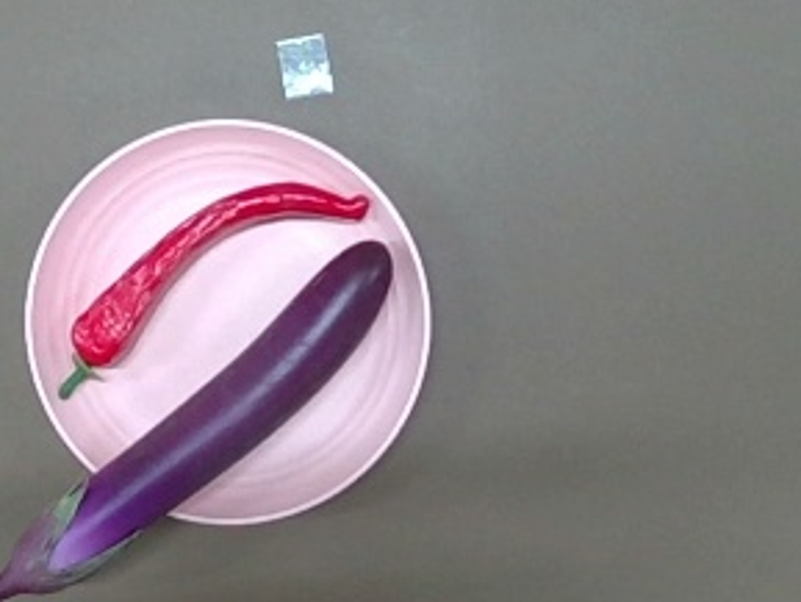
Must the red chili pepper seen at (115, 314) go left or right to be in the horizontal centre of the picture?
(a) left
(b) right
Answer:
(b)
From the camera's view, to reach the eggplant seen at (311, 337), which way must the pink plate seen at (164, 176) travel horizontally?
(a) left
(b) right
Answer:
(b)
With respect to the image's vertical axis, is the pink plate seen at (164, 176) displaced down or up from the red chili pepper seen at (115, 314)?
(a) down
(b) up
Answer:
(b)
To reach the pink plate seen at (164, 176) in this image, which way should the eggplant seen at (311, 337) go vertically?
(a) down
(b) up
Answer:
(b)
Is the eggplant seen at (311, 337) too wide for the fingers, given they open to 0.022 m?
(a) Yes
(b) No
Answer:
(a)
